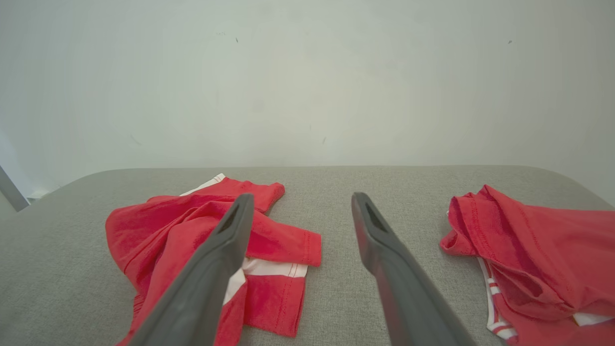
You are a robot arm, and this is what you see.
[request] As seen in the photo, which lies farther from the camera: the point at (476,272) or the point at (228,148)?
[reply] The point at (228,148).
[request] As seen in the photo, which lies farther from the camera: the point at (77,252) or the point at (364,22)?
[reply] The point at (364,22).
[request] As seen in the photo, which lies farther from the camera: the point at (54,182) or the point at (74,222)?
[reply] The point at (54,182).
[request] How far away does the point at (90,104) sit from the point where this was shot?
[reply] About 0.673 meters.
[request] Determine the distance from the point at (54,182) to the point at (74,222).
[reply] About 0.730 meters.
